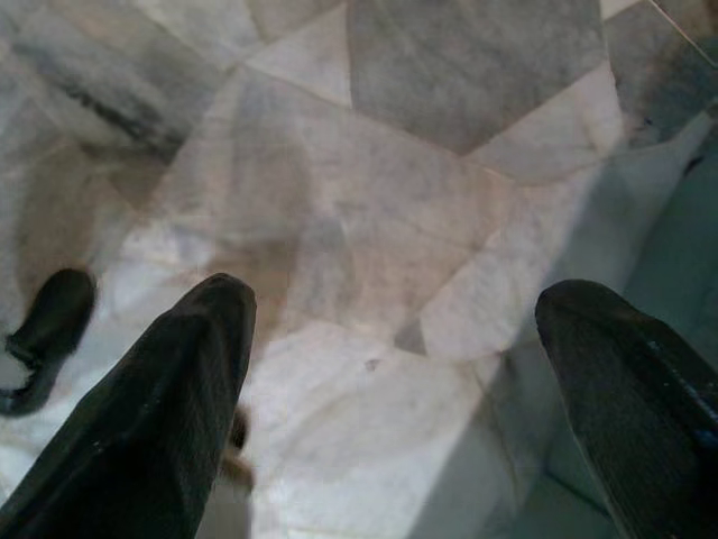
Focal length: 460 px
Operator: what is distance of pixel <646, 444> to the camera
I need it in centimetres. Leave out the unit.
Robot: 6.7
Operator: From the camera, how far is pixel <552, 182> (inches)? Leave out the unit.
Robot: 31.1
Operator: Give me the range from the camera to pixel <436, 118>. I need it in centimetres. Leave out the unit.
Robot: 73.7
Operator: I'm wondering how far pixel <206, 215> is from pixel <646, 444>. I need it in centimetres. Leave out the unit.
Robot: 63.5
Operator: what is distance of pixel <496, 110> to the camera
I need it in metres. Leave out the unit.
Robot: 0.766
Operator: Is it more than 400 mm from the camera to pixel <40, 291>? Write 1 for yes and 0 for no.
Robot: 1
